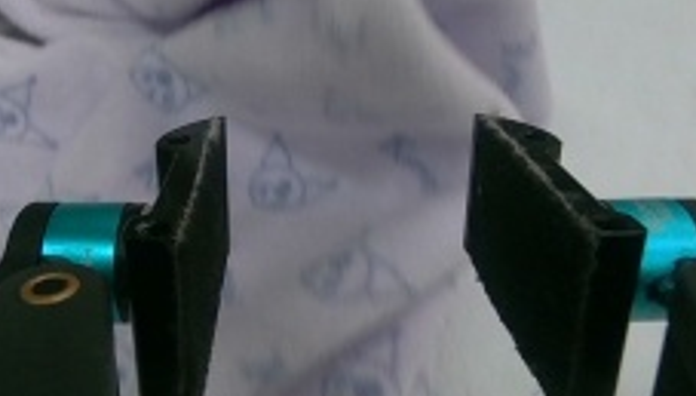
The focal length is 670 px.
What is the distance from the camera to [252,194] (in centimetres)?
19.7

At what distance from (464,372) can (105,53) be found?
14.7 centimetres

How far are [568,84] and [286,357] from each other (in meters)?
0.147

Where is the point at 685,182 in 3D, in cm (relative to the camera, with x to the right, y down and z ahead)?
(11.0, -0.6, 23.0)

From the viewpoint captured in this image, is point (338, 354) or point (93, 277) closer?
point (93, 277)

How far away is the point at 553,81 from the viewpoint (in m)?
0.253

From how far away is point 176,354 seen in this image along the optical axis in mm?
76

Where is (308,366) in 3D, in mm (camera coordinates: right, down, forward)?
(-11, 45, 184)

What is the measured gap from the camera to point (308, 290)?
192 mm

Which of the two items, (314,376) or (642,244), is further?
(314,376)

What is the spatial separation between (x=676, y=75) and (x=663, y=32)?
0.078 feet

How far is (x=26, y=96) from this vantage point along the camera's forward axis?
0.203m

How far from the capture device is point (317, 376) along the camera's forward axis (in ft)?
0.613

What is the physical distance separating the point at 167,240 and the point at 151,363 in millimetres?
16

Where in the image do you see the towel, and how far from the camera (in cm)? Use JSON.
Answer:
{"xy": [93, 161], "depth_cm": 20.0}

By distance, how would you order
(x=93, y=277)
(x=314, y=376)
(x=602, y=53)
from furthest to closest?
1. (x=602, y=53)
2. (x=314, y=376)
3. (x=93, y=277)

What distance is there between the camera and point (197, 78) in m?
0.204

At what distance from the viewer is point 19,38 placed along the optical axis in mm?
215
